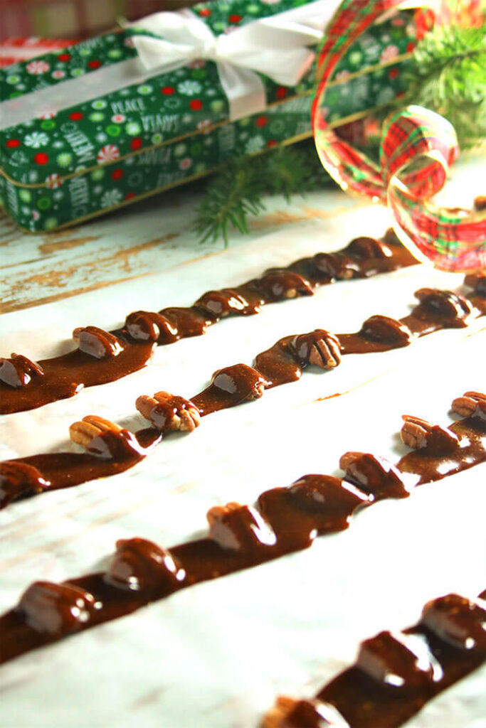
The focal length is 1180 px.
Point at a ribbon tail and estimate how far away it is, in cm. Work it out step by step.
Location: (242, 90)
Endpoints: (224, 61), (255, 113)
Size in pixels = √((255 − 224)² + (113 − 61)²) = 61 px
Real size ≈ 3.6 cm
Depth = focal length × real size / size in pixels = 1180 × 3.6 / 61 = 69.6 cm
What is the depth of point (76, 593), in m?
0.452
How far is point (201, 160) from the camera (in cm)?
72.4
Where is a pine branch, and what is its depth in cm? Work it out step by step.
Location: (252, 188)
Endpoints: (194, 224), (315, 153)
Size in pixels = √((315 − 194)² + (224 − 153)²) = 140 px
Real size ≈ 8.7 cm
Depth = focal length × real size / size in pixels = 1180 × 8.7 / 140 = 73.3 cm
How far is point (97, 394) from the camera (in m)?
0.564
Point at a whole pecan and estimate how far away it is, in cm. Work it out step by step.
Location: (56, 607)
Endpoints: (18, 606), (94, 608)
Size in pixels = √((94 − 18)² + (608 − 606)²) = 76 px
Real size ≈ 2.9 cm
Depth = focal length × real size / size in pixels = 1180 × 2.9 / 76 = 45.0 cm
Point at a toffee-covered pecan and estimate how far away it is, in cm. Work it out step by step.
Location: (398, 661)
Endpoints: (359, 650), (442, 672)
Size in pixels = √((442 − 359)² + (672 − 650)²) = 86 px
Real size ≈ 3.2 cm
Depth = focal length × real size / size in pixels = 1180 × 3.2 / 86 = 43.9 cm
